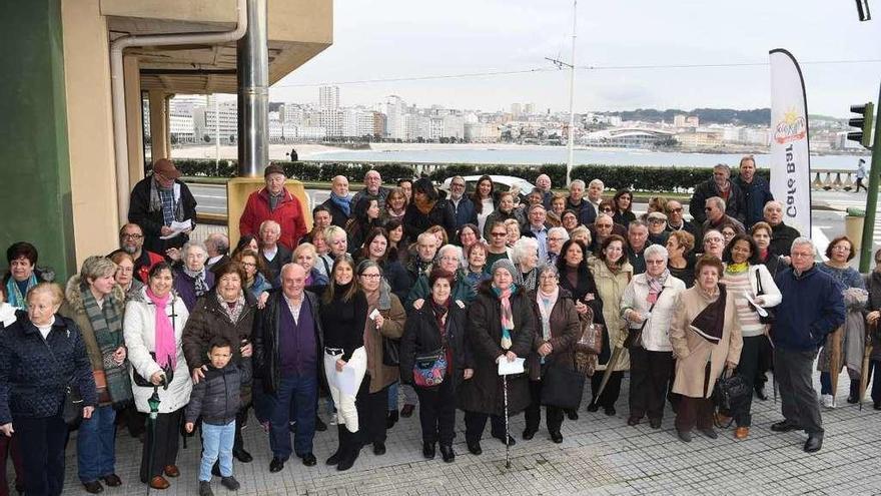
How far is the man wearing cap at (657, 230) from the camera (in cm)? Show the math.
Edges: (655, 211), (661, 244)
Real size ≈ 36.2 cm
Size in the image = sqrt((661 - 655)^2 + (244 - 211)^2) = 34 px
Focal length ≈ 670 px
Distance = focal length * real size / size in the image = 670 * 36.2 / 34 = 713.4 cm
